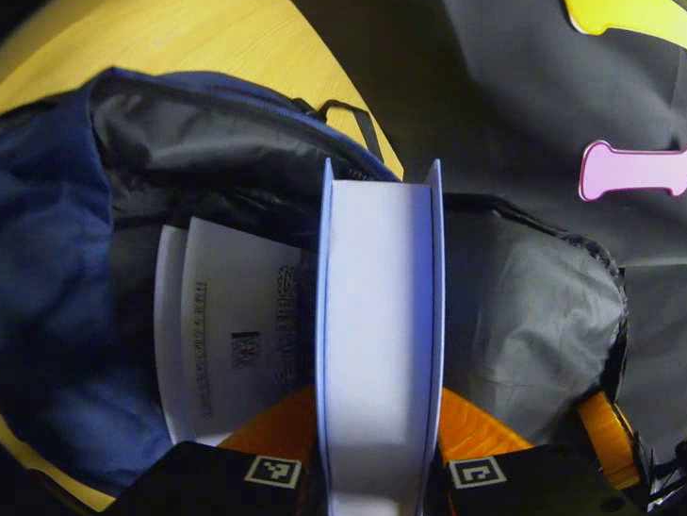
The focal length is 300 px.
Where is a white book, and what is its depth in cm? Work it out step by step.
Pixel: (379, 372)
Opposite edges: (316, 354), (442, 355)
Span in pixels = √((442 − 316)² + (355 − 354)²) = 126 px
Actual span ≈ 4.3 cm
Depth = focal length × actual span / span in pixels = 300 × 4.3 / 126 = 10.2 cm
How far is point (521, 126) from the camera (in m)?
0.385
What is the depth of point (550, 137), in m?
0.382
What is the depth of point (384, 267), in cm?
10.2
